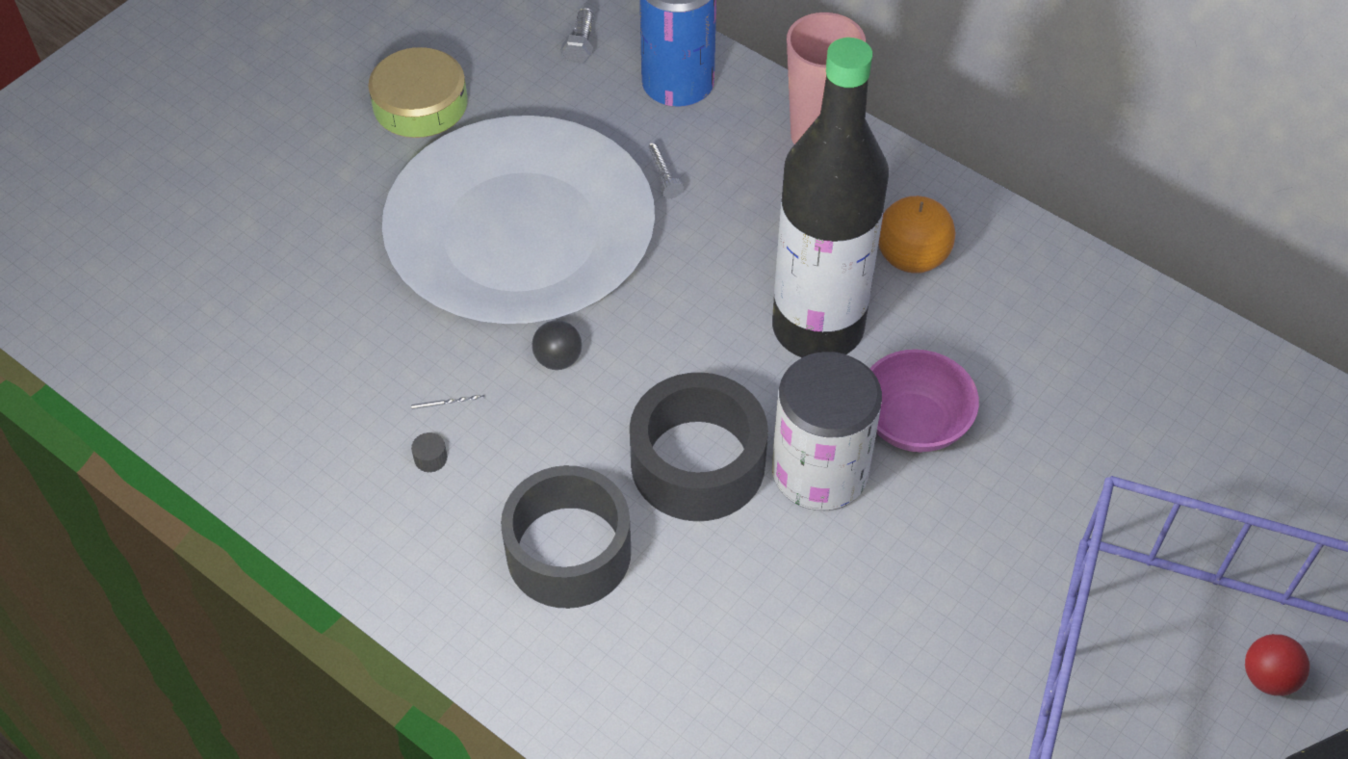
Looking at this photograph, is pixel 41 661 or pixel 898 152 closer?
pixel 41 661

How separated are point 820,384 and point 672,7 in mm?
394

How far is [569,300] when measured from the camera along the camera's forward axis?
1.345m

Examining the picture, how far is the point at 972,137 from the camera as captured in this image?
1774mm

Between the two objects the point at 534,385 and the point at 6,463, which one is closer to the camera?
the point at 6,463

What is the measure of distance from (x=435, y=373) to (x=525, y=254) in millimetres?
136

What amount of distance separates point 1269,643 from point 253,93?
3.202ft

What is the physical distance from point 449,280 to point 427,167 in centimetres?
12.0

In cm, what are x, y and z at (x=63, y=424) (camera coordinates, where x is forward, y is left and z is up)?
(65.4, 24.1, -1.8)

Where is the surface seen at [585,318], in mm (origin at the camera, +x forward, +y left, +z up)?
(1355, 72, 50)

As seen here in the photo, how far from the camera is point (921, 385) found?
1.306m

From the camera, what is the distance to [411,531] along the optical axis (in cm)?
124.1

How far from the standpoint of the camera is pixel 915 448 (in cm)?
124.7

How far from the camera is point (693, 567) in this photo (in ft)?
4.013

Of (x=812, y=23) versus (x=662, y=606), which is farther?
(x=812, y=23)

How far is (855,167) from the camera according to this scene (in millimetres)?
1162

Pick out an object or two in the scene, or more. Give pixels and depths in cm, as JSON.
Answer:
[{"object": "can", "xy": [418, 92], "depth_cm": 145.3}]

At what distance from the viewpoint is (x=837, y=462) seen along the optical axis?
1.191m
